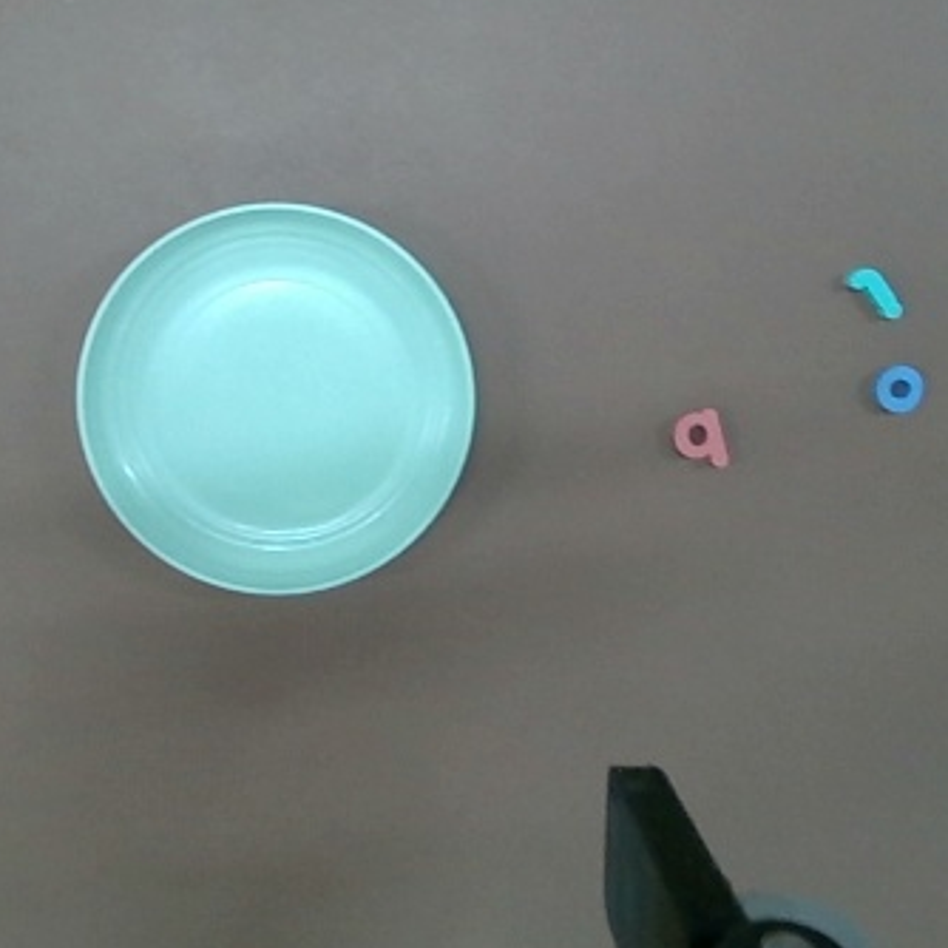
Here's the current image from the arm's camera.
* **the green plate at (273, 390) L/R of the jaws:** left
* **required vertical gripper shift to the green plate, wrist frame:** up: 0.02 m
